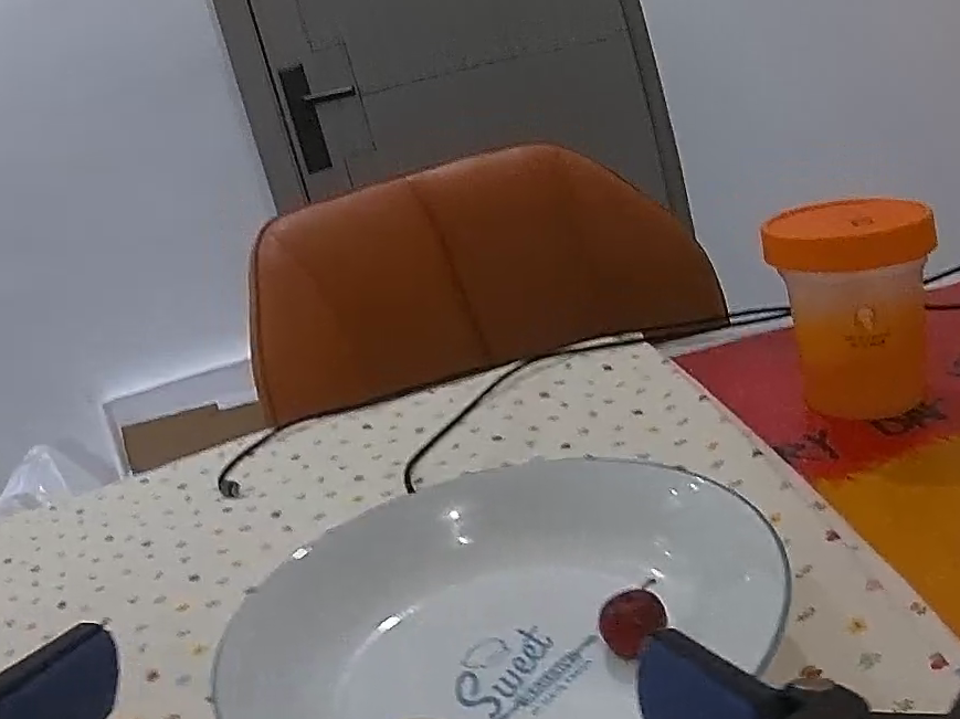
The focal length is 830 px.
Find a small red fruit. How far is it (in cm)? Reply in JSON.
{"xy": [623, 615], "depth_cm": 27.7}
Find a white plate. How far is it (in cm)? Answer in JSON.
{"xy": [457, 601], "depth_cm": 34.6}
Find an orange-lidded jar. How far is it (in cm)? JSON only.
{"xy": [850, 262], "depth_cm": 35.5}
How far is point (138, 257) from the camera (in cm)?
174.2
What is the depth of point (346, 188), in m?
1.69
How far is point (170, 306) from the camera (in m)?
1.78
